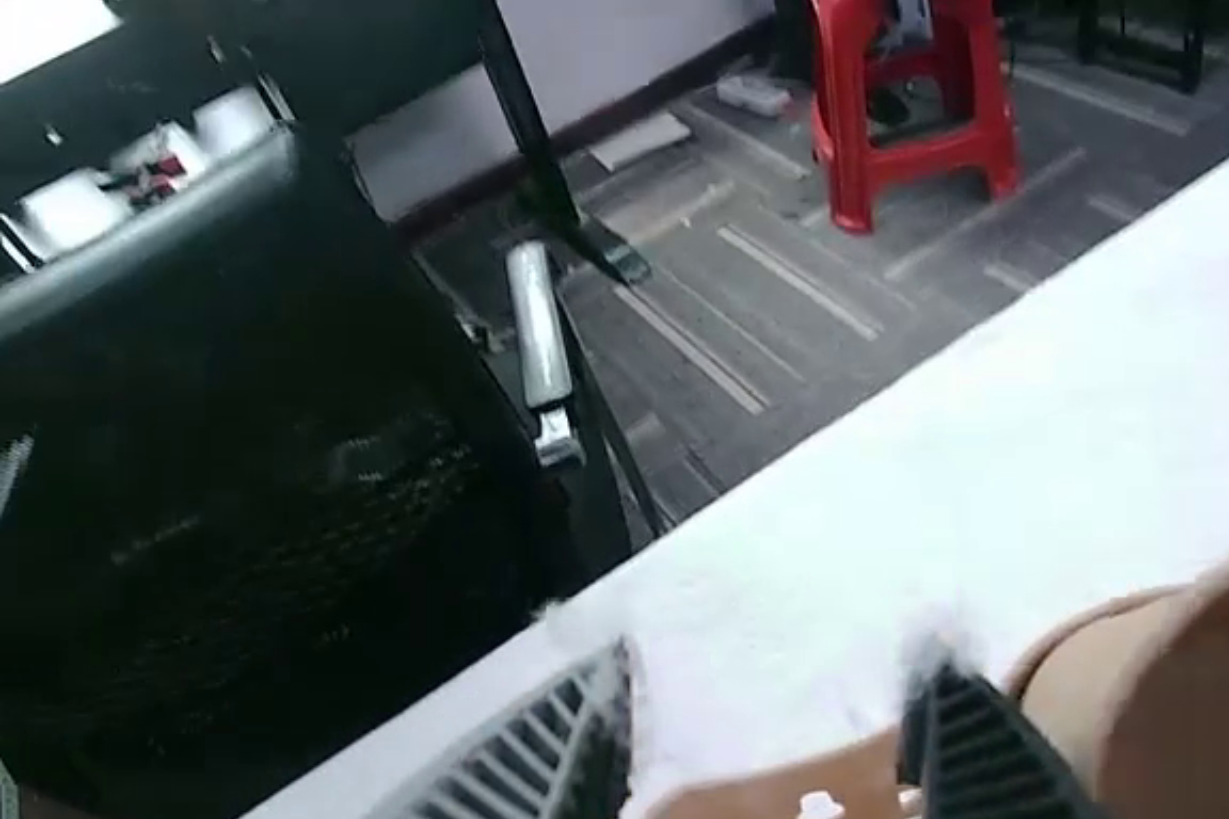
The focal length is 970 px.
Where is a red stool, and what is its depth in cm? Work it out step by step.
Pixel: (860, 180)
Opposite edges: (814, 108), (1009, 102)
Apparent size = √((1009 − 814)² + (108 − 102)²) = 195 px
Actual size ≈ 29.9 cm
Depth = focal length × actual size ÷ apparent size = 970 × 29.9 ÷ 195 = 148.7 cm
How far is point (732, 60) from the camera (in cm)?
207.6
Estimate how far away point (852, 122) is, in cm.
152.7
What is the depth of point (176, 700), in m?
0.685
